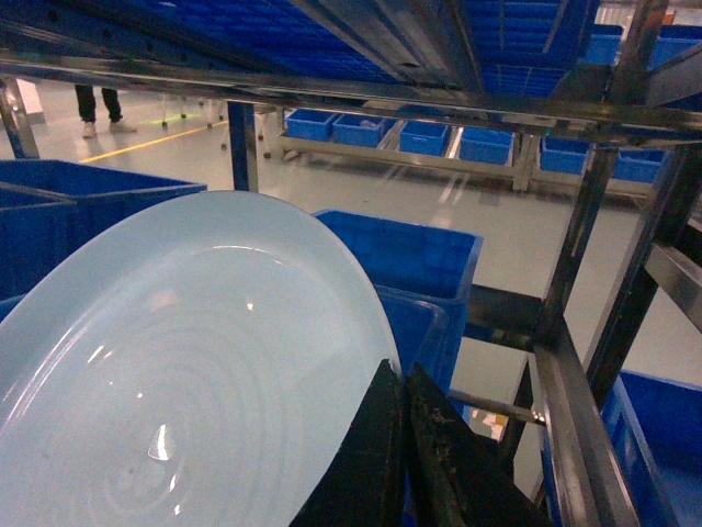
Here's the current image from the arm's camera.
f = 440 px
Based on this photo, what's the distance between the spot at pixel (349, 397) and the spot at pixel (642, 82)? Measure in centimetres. Approximately 75.0 cm.
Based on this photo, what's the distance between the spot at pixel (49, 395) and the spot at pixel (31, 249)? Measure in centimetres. Approximately 64.6 cm.
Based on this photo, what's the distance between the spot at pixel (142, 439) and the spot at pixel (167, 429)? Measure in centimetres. Approximately 1.0 cm.
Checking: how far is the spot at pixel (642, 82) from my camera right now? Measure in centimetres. Around 64.7 cm.
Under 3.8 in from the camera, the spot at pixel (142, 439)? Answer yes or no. no
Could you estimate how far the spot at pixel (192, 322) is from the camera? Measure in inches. 6.2 in, roughly.
